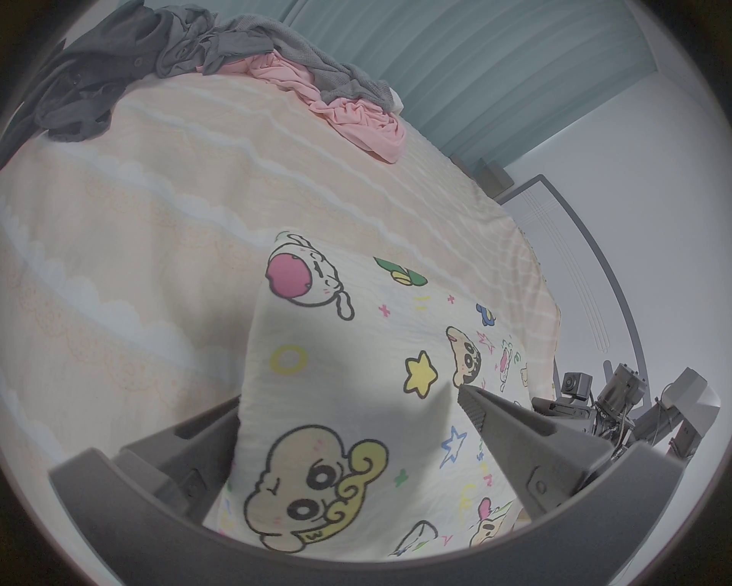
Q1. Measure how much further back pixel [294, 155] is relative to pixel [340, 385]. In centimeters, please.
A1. 10 centimetres

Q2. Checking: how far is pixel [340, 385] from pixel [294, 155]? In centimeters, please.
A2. 21 centimetres

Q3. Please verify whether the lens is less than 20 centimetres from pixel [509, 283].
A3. nope

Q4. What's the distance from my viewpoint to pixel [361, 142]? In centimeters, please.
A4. 26 centimetres

